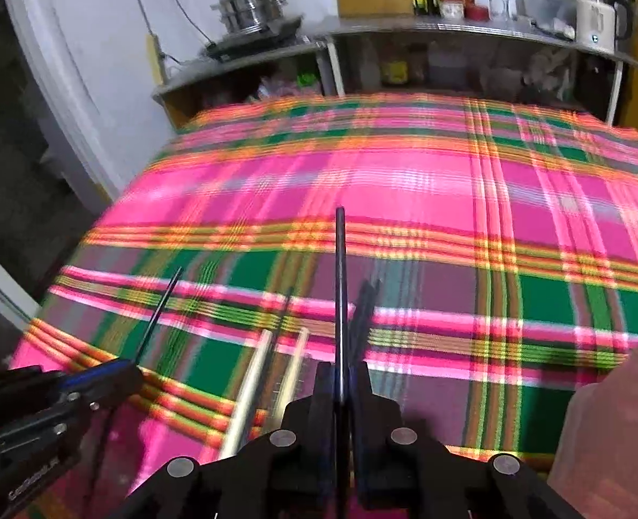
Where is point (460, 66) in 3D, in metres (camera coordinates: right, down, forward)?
(0.556, -0.804, 1.092)

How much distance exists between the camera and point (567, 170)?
9.83 inches

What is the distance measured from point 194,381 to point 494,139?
35.3 centimetres

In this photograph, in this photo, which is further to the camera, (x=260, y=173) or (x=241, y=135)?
(x=241, y=135)

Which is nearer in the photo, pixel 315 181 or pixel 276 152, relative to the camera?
pixel 315 181

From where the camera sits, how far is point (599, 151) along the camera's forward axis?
0.868ft

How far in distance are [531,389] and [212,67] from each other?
130.0cm

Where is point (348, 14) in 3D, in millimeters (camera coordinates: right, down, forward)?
(105, -1047, 1116)

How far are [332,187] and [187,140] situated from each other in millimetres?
324

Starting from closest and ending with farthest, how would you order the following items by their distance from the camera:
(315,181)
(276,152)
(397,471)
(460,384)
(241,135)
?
(397,471), (460,384), (315,181), (276,152), (241,135)

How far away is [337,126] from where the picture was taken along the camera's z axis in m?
0.374

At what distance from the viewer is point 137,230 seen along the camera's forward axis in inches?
12.87

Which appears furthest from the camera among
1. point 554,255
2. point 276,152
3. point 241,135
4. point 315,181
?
point 241,135

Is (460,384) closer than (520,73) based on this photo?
Yes

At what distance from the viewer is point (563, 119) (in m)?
0.320

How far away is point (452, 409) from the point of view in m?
0.143

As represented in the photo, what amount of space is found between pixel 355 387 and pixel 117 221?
0.381 meters

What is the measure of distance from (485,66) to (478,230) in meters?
1.292

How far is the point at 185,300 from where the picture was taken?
0.237m

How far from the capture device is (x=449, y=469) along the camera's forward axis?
0.198 ft

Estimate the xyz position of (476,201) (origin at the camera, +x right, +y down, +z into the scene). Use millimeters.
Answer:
(121, -47, 234)

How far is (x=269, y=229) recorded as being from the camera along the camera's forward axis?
0.263 m

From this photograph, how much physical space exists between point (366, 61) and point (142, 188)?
3.683ft
